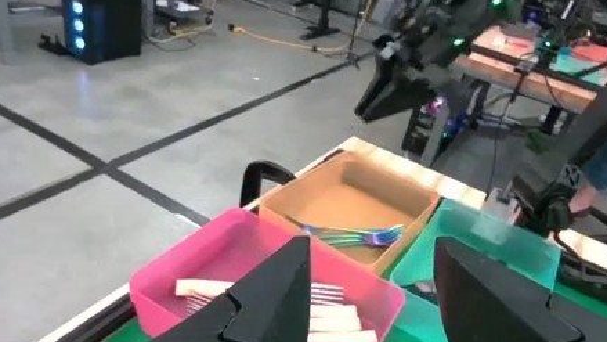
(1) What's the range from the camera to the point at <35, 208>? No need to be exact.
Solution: Roughly 1.9 m
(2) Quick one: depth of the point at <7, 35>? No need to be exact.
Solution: Roughly 2.9 m
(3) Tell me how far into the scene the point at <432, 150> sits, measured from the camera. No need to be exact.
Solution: Roughly 2.2 m
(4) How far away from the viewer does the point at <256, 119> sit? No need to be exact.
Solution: Roughly 2.9 m
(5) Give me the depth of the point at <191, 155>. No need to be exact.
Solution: Roughly 2.4 m
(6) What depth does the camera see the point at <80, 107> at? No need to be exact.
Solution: Roughly 2.7 m
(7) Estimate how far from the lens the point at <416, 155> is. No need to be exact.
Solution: Roughly 2.8 m
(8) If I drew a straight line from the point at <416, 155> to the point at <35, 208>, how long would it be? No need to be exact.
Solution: Roughly 2.0 m
